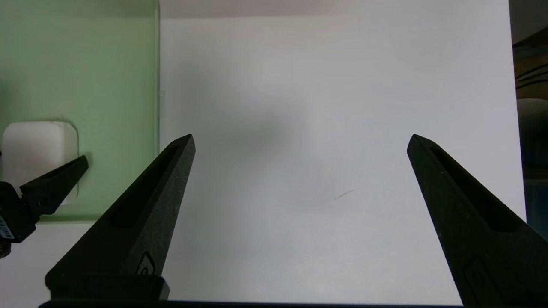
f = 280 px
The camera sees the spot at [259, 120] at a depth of 30.8 cm.
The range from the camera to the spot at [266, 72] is 31.3 cm.
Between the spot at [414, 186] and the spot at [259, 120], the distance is 18.7 cm.
